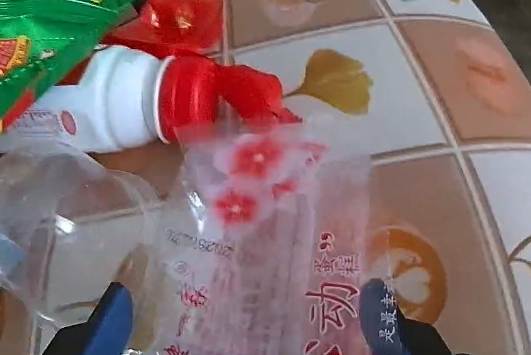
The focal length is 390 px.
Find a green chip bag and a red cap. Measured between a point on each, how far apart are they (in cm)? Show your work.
Green chip bag: at (37, 8), depth ≈ 16.6 cm
Red cap: at (188, 88), depth ≈ 16.6 cm
Gap in the image plane ≈ 9.7 cm
Depth gap = 16.6 - 16.6 = 0.0 cm
Distance = sqrt(gap in the image plane^2 + depth gap^2) = sqrt(9.7^2 + 0.0^2) = 9.7 cm
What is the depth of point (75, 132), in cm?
17.7
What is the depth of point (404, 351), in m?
0.082
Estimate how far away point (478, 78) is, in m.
0.185
